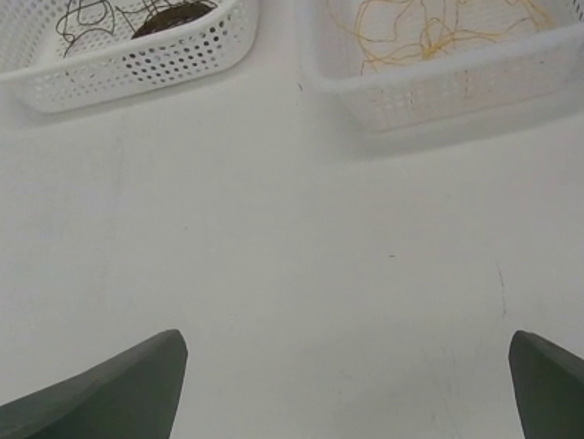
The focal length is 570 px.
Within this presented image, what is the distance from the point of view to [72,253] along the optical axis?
615 millimetres

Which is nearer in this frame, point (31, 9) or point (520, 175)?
point (520, 175)

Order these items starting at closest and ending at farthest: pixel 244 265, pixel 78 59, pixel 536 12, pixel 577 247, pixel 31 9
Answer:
pixel 577 247 < pixel 244 265 < pixel 536 12 < pixel 78 59 < pixel 31 9

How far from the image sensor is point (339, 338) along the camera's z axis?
46.8 centimetres

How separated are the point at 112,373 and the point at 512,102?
1.686ft

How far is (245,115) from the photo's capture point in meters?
0.64

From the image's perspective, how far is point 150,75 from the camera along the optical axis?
2.232ft

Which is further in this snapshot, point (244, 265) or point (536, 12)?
point (536, 12)

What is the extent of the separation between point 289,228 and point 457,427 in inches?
9.34

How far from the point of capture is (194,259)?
0.56m

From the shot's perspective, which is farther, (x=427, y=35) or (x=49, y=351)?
(x=427, y=35)

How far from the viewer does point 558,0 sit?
55.2 centimetres

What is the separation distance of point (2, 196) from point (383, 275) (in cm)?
47.0

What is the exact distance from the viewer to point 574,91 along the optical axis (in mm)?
525

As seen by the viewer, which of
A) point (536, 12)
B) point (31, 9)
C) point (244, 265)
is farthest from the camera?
point (31, 9)

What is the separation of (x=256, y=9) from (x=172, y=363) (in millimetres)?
608

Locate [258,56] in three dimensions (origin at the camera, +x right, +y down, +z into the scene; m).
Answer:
(-0.037, -0.188, 0.690)

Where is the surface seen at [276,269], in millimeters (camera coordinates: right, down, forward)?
(-13, 46, 524)

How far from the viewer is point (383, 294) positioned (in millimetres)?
476

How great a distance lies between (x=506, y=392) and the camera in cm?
40.2

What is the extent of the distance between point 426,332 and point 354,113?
214mm

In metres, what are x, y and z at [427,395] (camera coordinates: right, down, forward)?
(0.103, 0.134, 0.420)

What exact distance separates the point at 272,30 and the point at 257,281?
337 millimetres
